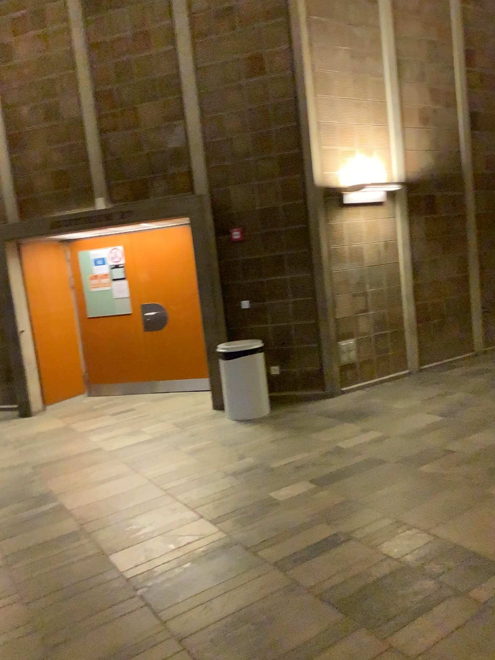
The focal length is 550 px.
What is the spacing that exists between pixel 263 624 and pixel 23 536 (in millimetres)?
1771

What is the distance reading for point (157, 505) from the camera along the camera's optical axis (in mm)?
3523

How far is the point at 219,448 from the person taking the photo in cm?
453

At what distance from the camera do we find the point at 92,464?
4457 millimetres

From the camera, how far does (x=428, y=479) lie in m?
3.42

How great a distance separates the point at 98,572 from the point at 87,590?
0.16 meters

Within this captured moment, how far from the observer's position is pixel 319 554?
2.72 m

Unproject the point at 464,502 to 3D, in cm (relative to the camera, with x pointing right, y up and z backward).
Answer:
(122, -101, -306)

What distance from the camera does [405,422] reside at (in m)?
4.57

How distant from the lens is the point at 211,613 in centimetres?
236

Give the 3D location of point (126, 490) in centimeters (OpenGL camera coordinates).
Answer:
(-84, -117, -384)

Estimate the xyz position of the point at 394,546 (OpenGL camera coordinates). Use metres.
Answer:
(0.73, -1.10, -2.70)

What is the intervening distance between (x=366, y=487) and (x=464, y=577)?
105 centimetres

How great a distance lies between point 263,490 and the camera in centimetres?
357

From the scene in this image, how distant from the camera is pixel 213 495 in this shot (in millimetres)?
3580
